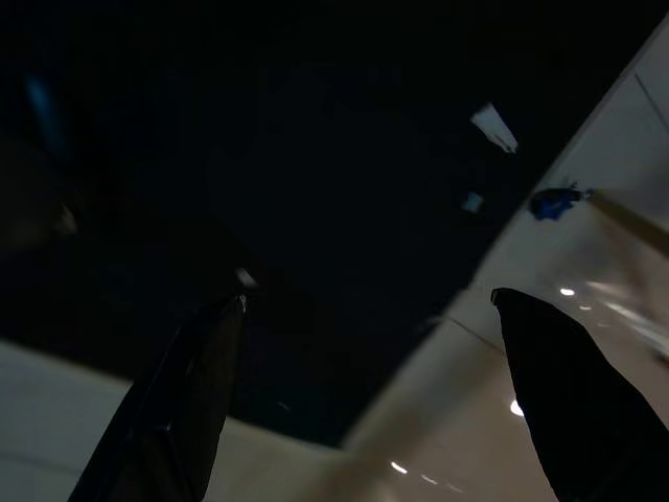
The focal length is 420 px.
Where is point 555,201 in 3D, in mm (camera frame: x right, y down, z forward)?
(212, -43, 406)

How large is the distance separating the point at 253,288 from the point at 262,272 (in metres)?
0.017

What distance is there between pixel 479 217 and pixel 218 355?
34.7 centimetres

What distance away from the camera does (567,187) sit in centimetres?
40.4

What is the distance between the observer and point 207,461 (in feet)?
0.271

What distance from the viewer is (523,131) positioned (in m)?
0.369

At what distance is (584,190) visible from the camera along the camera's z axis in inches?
16.13

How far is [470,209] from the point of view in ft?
1.271

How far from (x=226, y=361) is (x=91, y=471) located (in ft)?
0.120

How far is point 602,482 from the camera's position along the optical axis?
6.7 cm

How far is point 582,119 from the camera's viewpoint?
1.251 feet

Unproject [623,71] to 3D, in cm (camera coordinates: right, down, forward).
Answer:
(25.6, -15.5, 37.5)

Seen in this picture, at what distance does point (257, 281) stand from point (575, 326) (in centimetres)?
29.4

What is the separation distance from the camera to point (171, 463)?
0.068 meters

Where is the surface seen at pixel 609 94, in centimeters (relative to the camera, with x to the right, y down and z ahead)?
(24.8, -13.6, 38.0)

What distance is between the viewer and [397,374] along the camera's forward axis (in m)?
0.457

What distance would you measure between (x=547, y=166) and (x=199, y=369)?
395 millimetres
